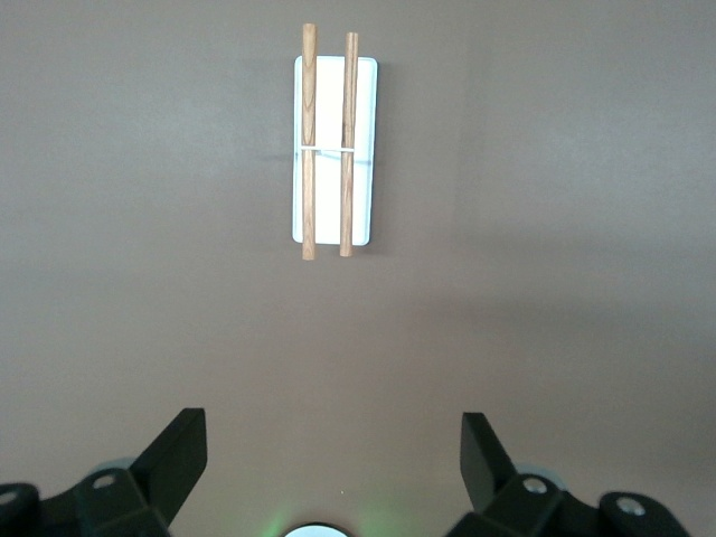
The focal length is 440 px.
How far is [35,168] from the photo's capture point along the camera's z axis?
589mm

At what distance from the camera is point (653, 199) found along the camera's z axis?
567 mm

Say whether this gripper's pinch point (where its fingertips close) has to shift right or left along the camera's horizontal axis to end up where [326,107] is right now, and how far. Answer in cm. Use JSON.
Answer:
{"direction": "left", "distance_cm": 3.5}

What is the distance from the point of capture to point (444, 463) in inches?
25.95

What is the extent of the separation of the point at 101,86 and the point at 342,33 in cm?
32.5

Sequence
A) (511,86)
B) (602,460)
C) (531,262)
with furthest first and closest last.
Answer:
(602,460) → (531,262) → (511,86)

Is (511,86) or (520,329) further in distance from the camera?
(520,329)

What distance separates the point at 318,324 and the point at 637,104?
0.508m

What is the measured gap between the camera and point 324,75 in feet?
1.778

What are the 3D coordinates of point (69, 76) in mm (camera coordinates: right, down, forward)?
(-382, -258, 563)

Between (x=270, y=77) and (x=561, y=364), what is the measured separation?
1.835ft

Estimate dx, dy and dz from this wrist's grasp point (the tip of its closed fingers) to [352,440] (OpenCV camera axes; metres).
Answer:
(-0.003, 0.191, 0.493)

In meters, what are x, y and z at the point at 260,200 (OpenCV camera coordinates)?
(-0.138, -0.098, 0.588)

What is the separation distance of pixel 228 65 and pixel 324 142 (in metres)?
0.158

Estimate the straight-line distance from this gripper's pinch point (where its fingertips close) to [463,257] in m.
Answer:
0.462

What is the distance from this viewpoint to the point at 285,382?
64.1 centimetres

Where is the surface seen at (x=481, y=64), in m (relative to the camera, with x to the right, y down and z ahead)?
(0.151, -0.263, 0.543)

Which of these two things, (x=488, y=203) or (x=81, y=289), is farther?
(x=81, y=289)

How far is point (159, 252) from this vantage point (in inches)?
23.93

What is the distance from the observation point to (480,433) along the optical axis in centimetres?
13.3

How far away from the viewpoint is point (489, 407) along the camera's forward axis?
637 mm

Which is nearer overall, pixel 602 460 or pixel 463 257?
pixel 463 257

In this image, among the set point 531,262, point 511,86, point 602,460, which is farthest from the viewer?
point 602,460

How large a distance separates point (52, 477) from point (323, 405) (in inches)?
18.15

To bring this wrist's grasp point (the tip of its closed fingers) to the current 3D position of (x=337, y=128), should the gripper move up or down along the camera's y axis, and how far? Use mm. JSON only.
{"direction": "up", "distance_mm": 249}

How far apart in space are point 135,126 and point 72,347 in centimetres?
34.0

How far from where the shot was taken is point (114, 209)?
0.598 m
